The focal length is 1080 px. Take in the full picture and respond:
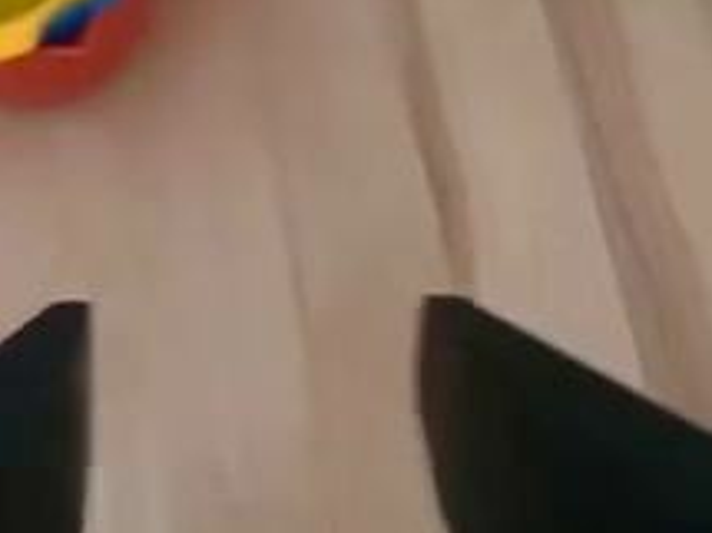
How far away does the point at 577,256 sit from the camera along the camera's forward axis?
335 mm

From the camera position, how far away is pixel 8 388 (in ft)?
0.264

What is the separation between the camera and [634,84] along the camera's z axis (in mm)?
347

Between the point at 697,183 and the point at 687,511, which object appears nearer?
the point at 687,511

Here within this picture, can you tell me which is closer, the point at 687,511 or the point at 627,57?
the point at 687,511

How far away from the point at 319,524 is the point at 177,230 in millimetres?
97

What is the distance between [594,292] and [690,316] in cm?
2.7

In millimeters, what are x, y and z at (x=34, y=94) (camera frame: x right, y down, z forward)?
(-103, -55, 330)

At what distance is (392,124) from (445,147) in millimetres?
18

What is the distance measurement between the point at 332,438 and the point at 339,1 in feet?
0.456

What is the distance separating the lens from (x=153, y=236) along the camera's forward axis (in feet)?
1.081

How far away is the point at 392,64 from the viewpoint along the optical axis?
0.345 m

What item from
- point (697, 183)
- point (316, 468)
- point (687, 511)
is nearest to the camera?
point (687, 511)

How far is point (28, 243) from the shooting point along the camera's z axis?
327 millimetres

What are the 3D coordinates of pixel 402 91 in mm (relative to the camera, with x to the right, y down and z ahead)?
(13, -56, 343)

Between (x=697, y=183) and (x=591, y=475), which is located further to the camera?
(x=697, y=183)

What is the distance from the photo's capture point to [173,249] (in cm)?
32.9

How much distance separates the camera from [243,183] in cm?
33.5

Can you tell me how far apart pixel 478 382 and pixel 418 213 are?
0.801ft

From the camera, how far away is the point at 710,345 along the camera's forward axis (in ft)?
1.089

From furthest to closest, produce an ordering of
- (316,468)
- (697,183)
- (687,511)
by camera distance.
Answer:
(697,183)
(316,468)
(687,511)

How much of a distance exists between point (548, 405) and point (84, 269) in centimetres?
26.0

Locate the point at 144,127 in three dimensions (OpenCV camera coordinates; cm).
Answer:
(-6.8, -4.5, 33.7)
